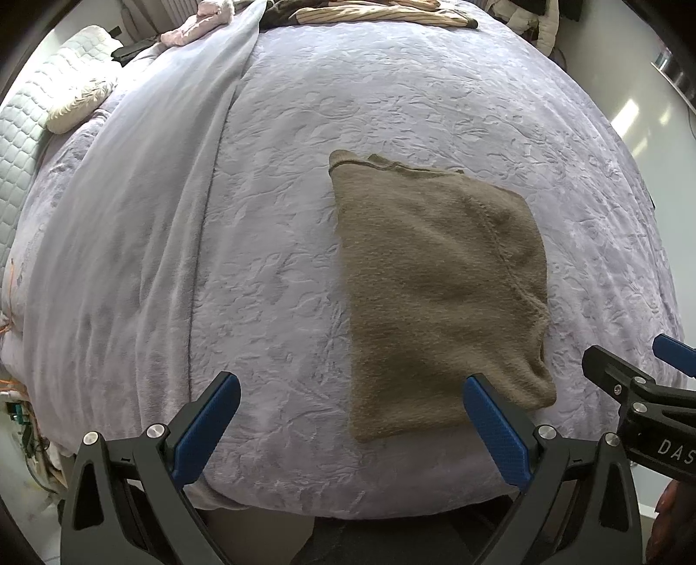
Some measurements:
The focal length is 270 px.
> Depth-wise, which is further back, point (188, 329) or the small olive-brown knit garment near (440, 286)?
Point (188, 329).
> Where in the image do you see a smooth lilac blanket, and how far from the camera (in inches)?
(144, 217), 11 inches
